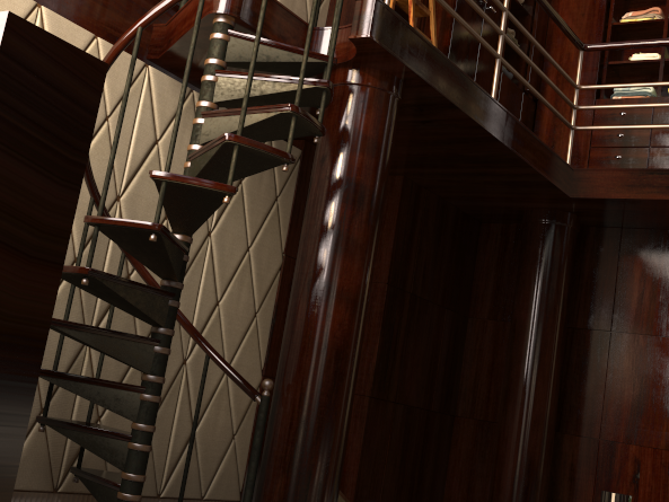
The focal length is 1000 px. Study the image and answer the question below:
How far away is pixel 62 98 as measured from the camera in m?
2.21

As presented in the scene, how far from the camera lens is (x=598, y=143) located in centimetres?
628

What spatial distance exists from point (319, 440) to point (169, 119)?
1.53 m

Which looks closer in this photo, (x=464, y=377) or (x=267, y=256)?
(x=267, y=256)

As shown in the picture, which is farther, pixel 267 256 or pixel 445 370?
pixel 445 370

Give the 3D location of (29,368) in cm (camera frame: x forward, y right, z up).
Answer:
(218, -67, -26)

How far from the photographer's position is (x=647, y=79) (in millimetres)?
6534

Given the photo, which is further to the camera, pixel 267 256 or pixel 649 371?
pixel 649 371

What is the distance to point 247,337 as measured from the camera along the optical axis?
4.82 metres

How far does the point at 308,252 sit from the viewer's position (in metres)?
3.88

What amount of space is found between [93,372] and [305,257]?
0.98 metres

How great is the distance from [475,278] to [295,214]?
1.69 m

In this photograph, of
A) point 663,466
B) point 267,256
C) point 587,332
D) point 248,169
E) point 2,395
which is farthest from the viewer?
point 587,332

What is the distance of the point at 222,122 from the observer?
139 inches

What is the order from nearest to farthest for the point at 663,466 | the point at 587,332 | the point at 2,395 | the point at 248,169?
1. the point at 2,395
2. the point at 248,169
3. the point at 663,466
4. the point at 587,332

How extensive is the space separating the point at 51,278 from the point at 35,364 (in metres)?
0.19

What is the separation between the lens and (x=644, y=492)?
5.54 metres

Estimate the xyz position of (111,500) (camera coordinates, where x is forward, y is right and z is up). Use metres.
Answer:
(3.46, -0.77, -0.86)

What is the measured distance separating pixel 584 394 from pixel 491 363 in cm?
60

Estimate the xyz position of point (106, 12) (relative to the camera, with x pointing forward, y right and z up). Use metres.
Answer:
(4.07, -0.94, 0.99)

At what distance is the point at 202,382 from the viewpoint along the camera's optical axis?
389 centimetres

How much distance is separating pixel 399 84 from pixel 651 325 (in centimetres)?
252

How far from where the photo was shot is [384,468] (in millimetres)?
5507
